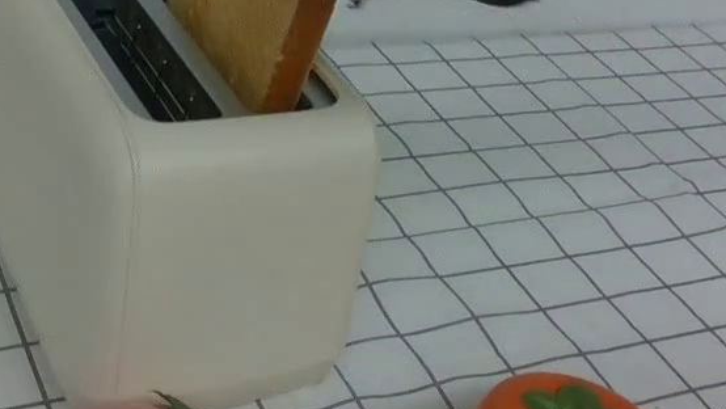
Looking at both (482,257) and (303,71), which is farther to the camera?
(482,257)

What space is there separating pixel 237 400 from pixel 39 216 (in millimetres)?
122

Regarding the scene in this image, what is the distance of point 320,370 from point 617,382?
19.1 centimetres

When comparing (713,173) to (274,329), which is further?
(713,173)

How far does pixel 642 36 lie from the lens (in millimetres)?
1073

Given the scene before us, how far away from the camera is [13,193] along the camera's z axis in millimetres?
557

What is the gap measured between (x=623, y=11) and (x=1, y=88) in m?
0.657

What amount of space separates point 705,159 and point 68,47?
559mm

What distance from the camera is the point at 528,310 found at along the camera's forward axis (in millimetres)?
696

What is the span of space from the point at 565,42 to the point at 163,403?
63.2 cm

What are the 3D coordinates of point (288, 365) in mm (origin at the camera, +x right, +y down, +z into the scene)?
(-34, 73, 540)

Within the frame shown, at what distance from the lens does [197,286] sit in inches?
18.96

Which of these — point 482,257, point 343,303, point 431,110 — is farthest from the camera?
point 431,110

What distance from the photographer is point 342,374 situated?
611 millimetres

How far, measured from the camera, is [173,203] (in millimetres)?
451

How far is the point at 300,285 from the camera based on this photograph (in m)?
0.511

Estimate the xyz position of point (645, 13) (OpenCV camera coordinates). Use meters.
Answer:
(0.256, -0.173, 1.077)

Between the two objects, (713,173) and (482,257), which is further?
(713,173)

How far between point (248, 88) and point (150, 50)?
68 mm

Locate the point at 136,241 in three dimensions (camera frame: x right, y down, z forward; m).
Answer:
(-0.087, 0.014, 0.453)

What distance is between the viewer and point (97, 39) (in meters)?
0.540

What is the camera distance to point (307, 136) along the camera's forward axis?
47.4 cm

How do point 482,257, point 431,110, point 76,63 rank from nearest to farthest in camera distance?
1. point 76,63
2. point 482,257
3. point 431,110
